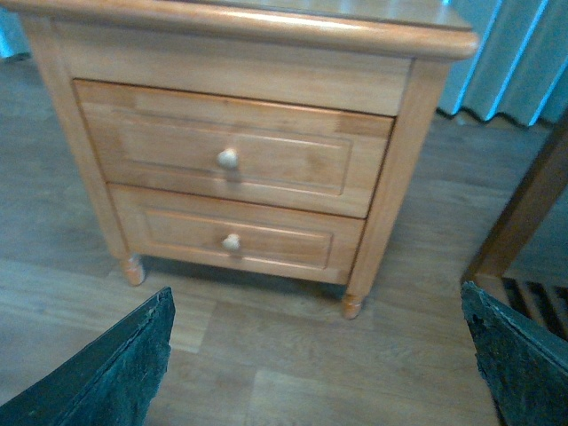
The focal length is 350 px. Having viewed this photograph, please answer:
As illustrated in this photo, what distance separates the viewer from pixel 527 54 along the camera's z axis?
1211 millimetres

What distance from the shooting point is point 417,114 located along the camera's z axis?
0.379 m

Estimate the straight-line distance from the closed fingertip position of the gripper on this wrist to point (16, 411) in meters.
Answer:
0.068

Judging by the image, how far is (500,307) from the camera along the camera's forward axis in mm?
86

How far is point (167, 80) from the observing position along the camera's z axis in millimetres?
395

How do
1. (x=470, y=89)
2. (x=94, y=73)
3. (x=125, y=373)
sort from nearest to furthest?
(x=125, y=373)
(x=94, y=73)
(x=470, y=89)

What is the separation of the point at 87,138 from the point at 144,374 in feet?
1.506

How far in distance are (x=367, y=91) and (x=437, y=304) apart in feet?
1.576

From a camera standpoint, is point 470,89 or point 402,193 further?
point 470,89

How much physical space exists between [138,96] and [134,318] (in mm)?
393

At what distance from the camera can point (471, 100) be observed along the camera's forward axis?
1.346 m

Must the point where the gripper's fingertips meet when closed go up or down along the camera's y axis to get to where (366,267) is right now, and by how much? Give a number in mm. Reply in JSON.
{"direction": "down", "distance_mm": 56}

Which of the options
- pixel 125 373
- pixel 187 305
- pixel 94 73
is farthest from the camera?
pixel 187 305

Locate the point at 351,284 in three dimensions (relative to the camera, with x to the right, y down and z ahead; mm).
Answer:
(111, 111, 586)

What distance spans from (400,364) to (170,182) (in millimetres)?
471

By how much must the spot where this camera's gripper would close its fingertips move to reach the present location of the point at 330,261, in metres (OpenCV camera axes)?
(0.064, 0.047, 0.457)

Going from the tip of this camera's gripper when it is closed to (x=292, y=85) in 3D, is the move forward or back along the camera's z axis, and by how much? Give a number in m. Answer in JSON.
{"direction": "forward", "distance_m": 0.278}

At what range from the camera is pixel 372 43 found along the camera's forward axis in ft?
1.083

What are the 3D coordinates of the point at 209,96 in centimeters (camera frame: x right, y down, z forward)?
(-8.5, -13.8, 40.2)

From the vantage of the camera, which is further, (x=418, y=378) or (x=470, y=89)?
(x=470, y=89)

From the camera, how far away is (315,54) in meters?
0.354

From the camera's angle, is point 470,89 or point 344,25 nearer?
point 344,25

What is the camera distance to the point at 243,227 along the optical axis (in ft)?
1.749

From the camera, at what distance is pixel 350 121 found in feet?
1.305

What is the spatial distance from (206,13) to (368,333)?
0.547 metres

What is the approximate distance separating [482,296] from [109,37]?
0.422 m

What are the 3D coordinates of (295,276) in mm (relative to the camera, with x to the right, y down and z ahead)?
(18, 99, 595)
